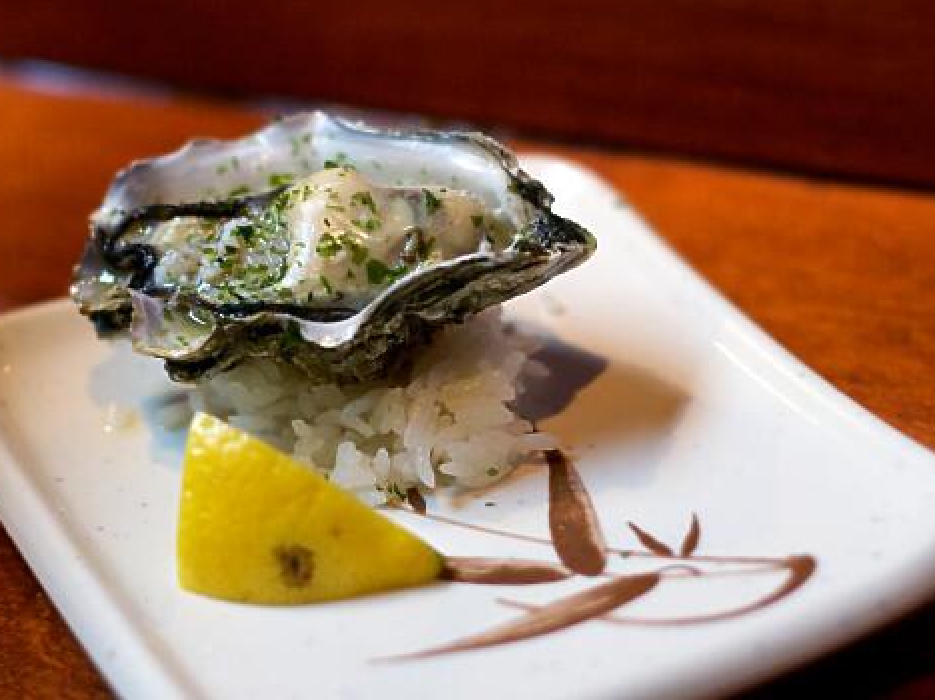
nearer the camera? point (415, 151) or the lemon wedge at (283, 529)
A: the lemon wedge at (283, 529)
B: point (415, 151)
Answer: A
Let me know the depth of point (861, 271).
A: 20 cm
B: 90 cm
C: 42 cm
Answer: C
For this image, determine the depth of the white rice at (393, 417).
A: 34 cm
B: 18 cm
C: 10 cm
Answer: A
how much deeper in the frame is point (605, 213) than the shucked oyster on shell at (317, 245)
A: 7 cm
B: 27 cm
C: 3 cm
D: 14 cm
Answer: A
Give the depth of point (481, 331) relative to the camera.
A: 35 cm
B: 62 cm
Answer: A
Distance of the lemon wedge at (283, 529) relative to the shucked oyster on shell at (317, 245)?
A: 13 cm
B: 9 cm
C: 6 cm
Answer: C
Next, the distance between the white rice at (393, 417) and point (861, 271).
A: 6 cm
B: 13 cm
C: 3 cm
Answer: B
